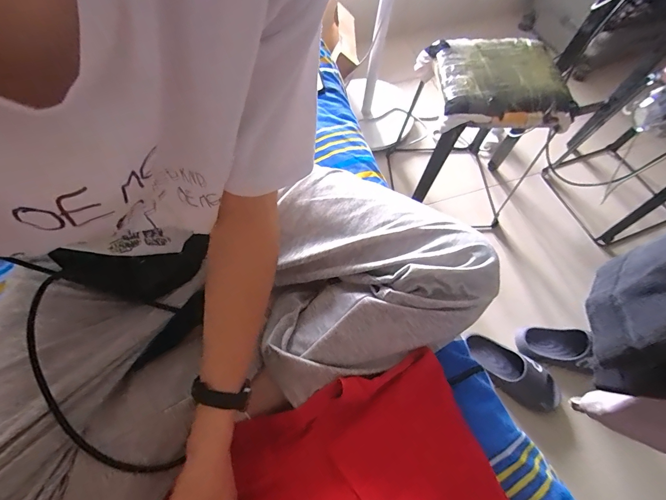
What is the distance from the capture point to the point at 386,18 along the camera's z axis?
98.8 cm

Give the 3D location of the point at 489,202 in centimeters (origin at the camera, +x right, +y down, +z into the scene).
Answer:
(54.4, -16.7, 118.5)

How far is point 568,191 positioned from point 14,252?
1399 millimetres

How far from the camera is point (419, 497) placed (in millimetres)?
380

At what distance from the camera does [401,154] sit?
124.6 centimetres

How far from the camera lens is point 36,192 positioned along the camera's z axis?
0.724 feet

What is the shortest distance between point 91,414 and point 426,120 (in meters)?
1.268

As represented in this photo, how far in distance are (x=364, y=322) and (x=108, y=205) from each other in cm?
28.1

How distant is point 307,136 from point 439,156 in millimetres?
639

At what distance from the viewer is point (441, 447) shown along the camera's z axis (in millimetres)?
394

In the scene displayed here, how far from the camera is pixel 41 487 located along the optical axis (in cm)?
29.3

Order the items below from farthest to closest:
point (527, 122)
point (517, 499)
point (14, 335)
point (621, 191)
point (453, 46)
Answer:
1. point (621, 191)
2. point (453, 46)
3. point (527, 122)
4. point (517, 499)
5. point (14, 335)

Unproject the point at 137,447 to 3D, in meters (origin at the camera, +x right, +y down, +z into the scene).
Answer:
(-0.196, 0.198, 0.340)

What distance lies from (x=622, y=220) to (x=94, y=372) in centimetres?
137.6

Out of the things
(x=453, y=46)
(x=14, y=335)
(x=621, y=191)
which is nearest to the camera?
(x=14, y=335)

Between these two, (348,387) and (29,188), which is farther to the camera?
(348,387)

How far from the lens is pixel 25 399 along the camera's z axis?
0.321 m

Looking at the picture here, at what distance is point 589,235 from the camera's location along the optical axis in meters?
1.114

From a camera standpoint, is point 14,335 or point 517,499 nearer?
point 14,335

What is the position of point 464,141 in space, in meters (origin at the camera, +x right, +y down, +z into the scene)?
(0.500, -0.412, 1.291)

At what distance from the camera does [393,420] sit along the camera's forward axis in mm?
408

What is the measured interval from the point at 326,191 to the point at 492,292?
240 mm

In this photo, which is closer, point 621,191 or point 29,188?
point 29,188
